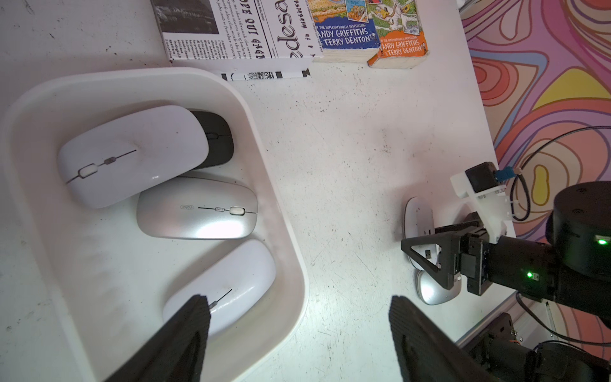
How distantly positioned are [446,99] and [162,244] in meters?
0.581

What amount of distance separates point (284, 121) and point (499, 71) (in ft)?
2.140

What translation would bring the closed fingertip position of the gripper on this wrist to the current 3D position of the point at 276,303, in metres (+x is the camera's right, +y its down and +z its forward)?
(-0.035, 0.073, 0.147)

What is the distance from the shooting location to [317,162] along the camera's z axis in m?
0.306

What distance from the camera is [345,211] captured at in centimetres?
31.5

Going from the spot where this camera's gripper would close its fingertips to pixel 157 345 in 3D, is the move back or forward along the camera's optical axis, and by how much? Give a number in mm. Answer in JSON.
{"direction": "back", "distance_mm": 28}

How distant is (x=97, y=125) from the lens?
0.635 ft

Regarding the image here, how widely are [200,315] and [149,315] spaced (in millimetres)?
167

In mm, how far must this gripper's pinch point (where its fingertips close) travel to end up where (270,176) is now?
133

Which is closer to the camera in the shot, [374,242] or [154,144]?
[154,144]

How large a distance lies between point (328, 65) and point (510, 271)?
0.354 m

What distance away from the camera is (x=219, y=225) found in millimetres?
217

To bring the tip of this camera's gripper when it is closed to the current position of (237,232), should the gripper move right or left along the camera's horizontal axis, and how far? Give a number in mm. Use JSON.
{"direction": "left", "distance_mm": 73}

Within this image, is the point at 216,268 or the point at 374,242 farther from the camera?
the point at 374,242

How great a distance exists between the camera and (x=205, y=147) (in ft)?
0.666

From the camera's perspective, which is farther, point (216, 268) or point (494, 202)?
point (494, 202)

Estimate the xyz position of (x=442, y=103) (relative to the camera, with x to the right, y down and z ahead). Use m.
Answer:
(0.298, -0.173, 0.469)

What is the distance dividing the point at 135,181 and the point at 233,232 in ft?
0.312

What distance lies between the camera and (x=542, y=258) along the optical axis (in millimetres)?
231

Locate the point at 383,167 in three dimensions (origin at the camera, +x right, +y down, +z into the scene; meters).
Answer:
(0.131, -0.031, 0.363)

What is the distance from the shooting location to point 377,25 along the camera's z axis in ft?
1.216

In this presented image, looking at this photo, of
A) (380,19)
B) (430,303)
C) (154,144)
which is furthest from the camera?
(380,19)

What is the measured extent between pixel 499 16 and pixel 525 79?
6.93 inches

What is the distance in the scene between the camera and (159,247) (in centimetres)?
21.1

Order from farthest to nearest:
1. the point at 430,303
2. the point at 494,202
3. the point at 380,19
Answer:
the point at 380,19 > the point at 430,303 > the point at 494,202

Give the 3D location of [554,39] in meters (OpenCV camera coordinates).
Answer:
(0.562, -0.314, 0.483)

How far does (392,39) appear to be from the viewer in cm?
38.0
